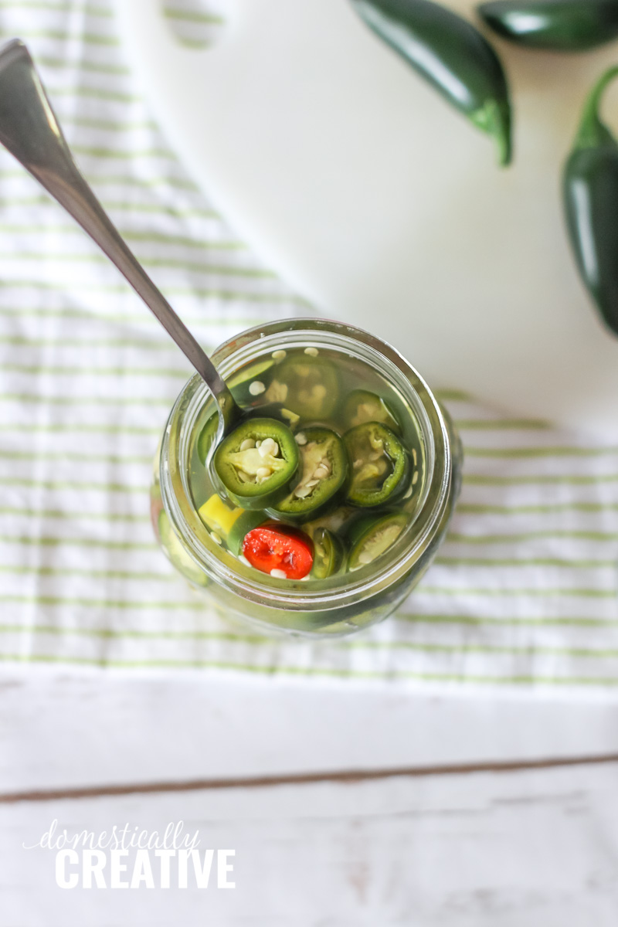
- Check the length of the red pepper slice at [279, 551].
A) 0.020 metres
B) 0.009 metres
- A) 0.020 metres
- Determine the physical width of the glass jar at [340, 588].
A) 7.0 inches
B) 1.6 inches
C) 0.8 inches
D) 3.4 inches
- D) 3.4 inches
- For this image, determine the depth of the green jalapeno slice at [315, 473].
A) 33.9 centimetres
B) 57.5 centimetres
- A) 33.9 centimetres
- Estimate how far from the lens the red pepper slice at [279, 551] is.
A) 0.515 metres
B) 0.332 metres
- B) 0.332 metres
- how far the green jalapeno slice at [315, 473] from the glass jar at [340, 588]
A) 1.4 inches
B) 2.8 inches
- A) 1.4 inches
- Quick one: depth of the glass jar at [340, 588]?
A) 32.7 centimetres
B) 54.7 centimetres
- A) 32.7 centimetres
